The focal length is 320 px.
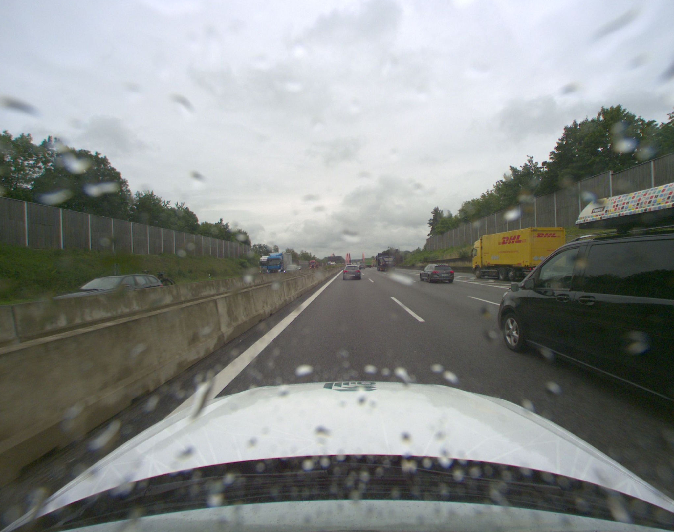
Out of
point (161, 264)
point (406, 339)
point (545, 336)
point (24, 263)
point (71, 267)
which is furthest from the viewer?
point (161, 264)

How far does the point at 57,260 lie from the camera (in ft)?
113

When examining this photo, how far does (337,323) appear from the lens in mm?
7868

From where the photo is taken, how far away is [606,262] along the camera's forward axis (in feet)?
11.8

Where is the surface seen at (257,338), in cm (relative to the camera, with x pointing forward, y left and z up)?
(653, 159, -145)

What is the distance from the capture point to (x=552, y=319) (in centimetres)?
443

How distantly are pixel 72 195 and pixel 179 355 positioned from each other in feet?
163

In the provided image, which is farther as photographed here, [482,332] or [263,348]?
[482,332]

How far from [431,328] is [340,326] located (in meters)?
2.07

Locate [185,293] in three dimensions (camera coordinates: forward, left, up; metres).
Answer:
(12.90, 6.02, -1.06)

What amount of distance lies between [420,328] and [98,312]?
8212 millimetres

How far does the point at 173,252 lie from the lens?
61.9 meters

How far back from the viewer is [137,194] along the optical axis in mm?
56321

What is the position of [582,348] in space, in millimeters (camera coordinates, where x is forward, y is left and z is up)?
(3774, -2965, -977)

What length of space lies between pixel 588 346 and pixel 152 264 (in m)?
55.7

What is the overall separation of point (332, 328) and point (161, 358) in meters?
3.91

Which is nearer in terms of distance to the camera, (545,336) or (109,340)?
(109,340)

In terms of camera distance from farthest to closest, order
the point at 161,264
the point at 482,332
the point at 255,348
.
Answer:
the point at 161,264 → the point at 482,332 → the point at 255,348

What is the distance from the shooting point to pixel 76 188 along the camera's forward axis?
41831 millimetres

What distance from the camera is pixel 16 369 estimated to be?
2532 millimetres

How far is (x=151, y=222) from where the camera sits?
197 feet

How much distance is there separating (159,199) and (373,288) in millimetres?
55452

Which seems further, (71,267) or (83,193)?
(83,193)
